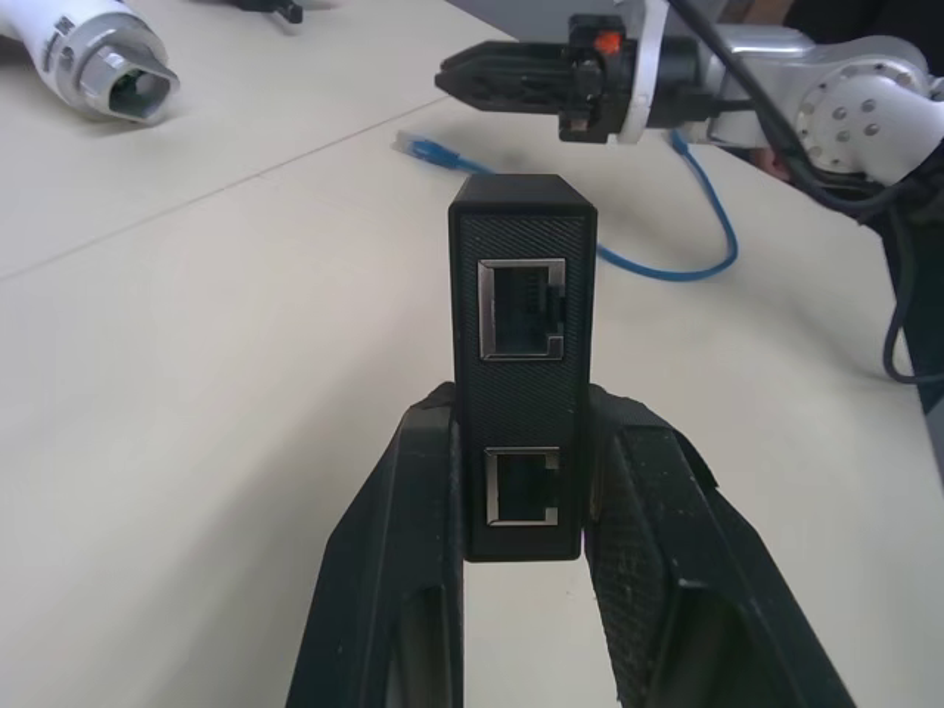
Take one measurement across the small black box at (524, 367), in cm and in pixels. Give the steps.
Real size ≈ 1.9 cm
Opposite edges: (455, 367), (589, 367)
Size in the image = 589 - 455 = 134 px
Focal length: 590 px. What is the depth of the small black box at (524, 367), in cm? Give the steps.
Depth = focal length * real size / size in the image = 590 * 1.9 / 134 = 8.4 cm
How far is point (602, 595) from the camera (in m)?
0.078
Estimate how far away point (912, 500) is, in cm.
28.8
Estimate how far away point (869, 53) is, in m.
0.277
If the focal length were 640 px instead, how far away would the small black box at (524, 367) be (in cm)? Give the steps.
Depth = focal length * real size / size in the image = 640 * 1.9 / 134 = 9.1 cm
